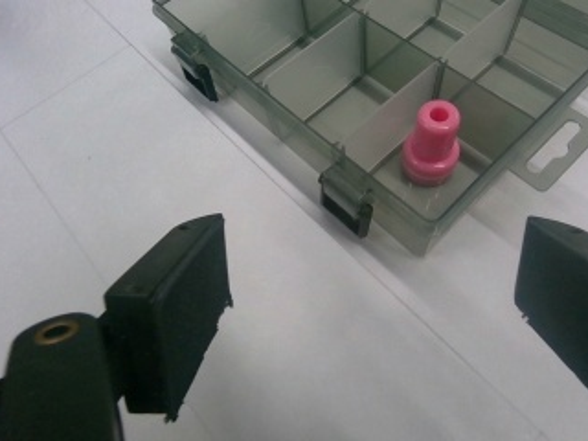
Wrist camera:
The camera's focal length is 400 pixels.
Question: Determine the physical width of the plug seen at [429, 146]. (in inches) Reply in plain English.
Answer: Around 1.0in, I'd say.

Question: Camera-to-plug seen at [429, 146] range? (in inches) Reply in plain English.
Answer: Somewhere near 6.7in.

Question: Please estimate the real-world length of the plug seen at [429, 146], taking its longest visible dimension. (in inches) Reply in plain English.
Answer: Maybe 1.5in.

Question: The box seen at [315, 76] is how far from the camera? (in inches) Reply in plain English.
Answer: Approximately 7.8in.

